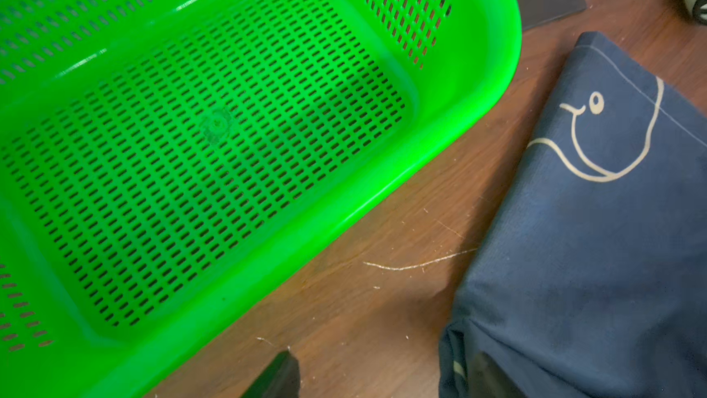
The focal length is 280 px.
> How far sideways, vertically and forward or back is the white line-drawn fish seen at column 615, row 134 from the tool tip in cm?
right: 22 centimetres; up: 2 centimetres; forward: 18 centimetres
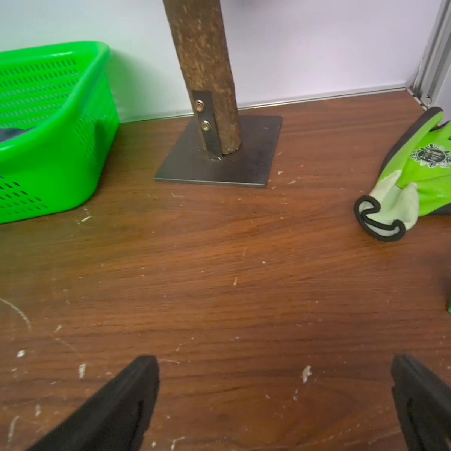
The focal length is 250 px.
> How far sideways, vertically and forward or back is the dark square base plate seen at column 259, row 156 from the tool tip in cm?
right: 0 centimetres; up: 1 centimetre; forward: 28 centimetres
